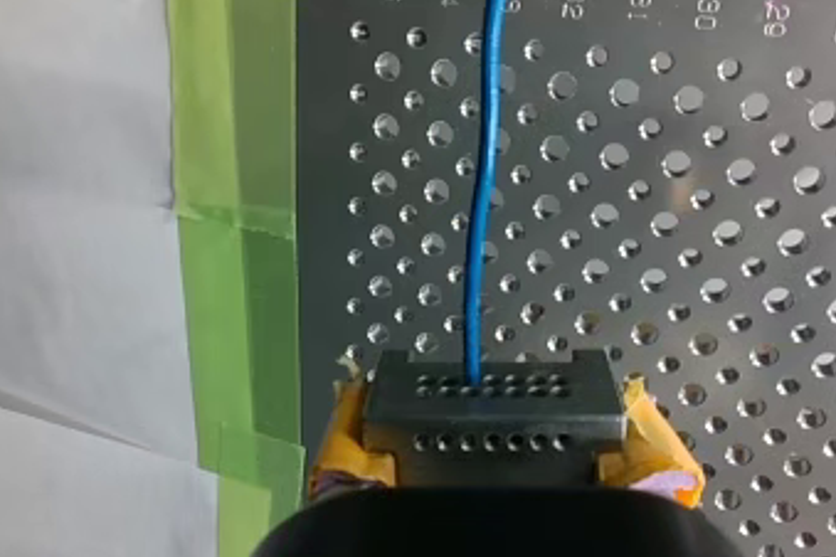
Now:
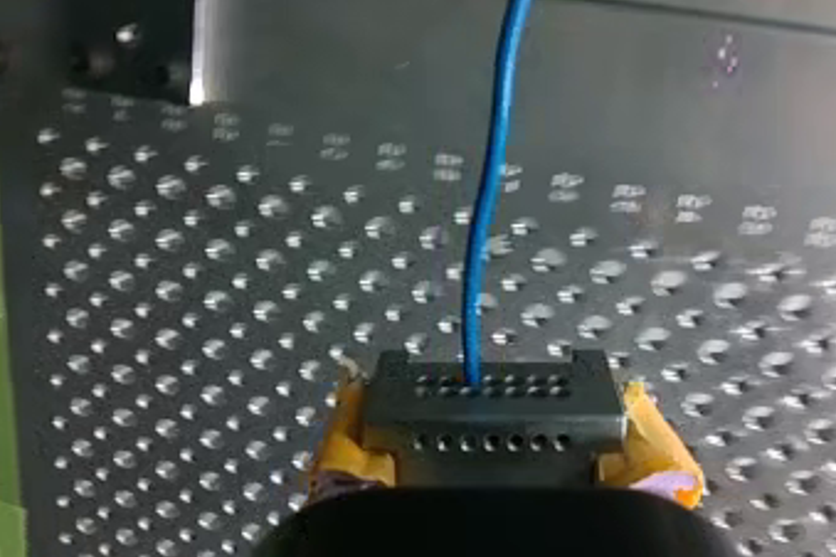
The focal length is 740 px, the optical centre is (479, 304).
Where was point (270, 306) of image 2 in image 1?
[612, 206]
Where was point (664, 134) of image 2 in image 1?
out of view
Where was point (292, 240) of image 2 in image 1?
[647, 126]
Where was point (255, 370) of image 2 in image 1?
[587, 281]
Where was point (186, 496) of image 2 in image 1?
hidden
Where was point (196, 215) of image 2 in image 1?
[530, 108]
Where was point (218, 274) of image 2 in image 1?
[553, 173]
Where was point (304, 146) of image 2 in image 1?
[676, 12]
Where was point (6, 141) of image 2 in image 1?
[314, 39]
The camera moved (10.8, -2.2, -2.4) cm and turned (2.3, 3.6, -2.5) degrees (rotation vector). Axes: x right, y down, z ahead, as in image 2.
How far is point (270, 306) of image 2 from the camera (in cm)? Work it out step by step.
Same point in image 1: (612, 206)
Lens distortion: small
With the camera's turn undone = (612, 206) rotated by (-2.3, -3.6, 2.5) degrees = (567, 242)
Disparity in x = 567 - 270 = 297 px
Pixels from centre = 567 - 479 = 88 px
Depth = (focal length * move right - pixels from centre * move ahead) / disparity = (740 * 10.8 - 88 * (-2.4)) / 297 = (7992 - (-211.2)) / 297 = 8203.2 / 297 = 27.6 cm
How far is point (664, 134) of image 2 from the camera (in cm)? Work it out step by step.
Same point in image 1: out of view, so can't triangulate
Depth by eye ~ 22.9 cm
